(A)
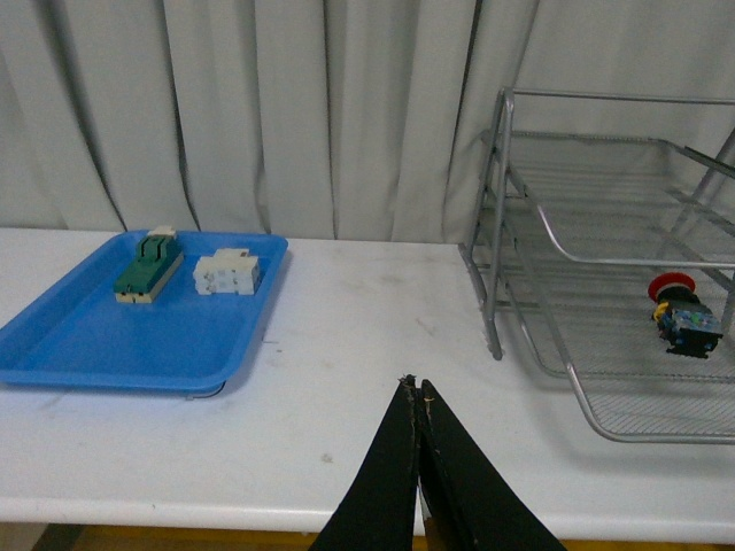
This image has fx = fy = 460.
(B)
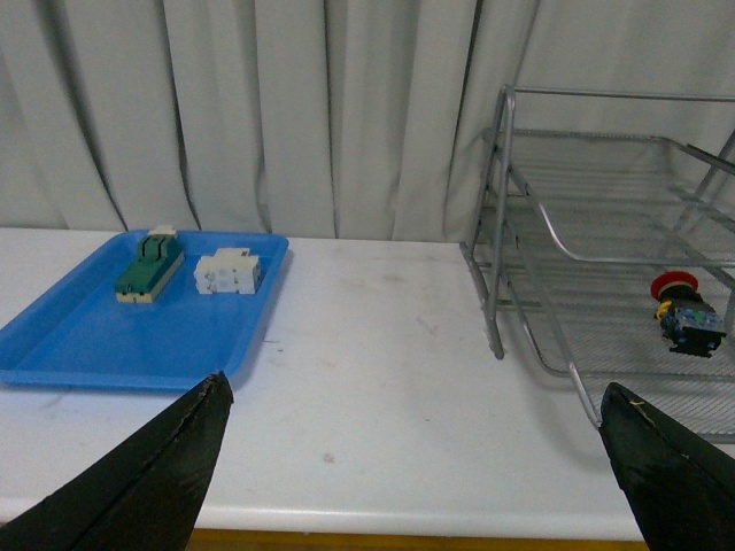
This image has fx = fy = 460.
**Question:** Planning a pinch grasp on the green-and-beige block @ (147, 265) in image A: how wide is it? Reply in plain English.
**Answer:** 5.7 cm

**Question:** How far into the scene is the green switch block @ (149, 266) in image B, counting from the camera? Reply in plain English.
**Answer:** Depth: 60.6 cm.

